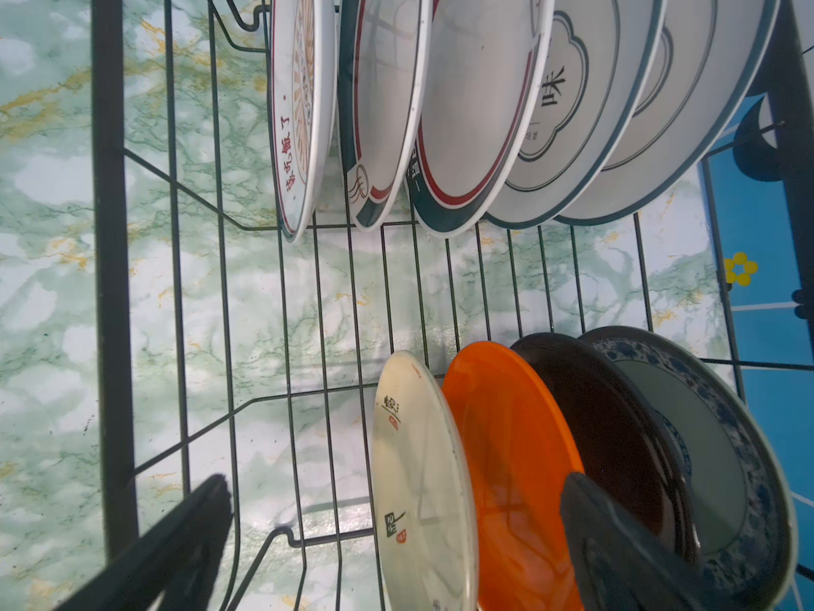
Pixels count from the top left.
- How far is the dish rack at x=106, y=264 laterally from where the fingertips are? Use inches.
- Left by 4.1 in.
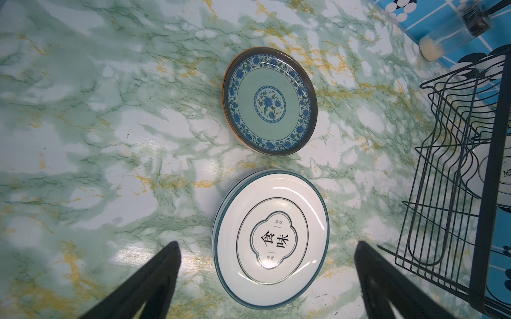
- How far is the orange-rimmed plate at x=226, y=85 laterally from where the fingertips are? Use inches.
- Left by 1.9 in.
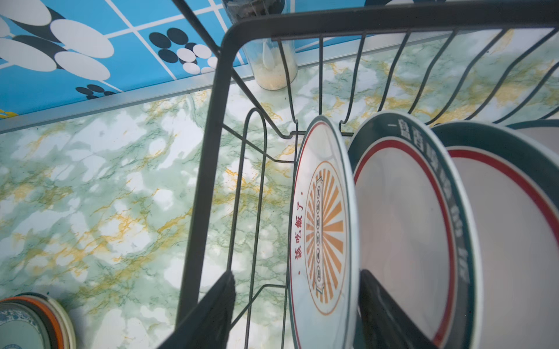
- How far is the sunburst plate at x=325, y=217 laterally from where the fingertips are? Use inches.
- Right by 0.9 in.
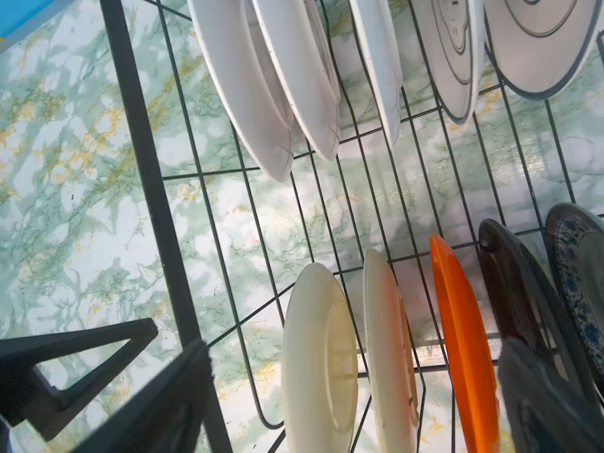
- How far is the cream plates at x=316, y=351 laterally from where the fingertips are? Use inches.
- Left by 0.8 in.
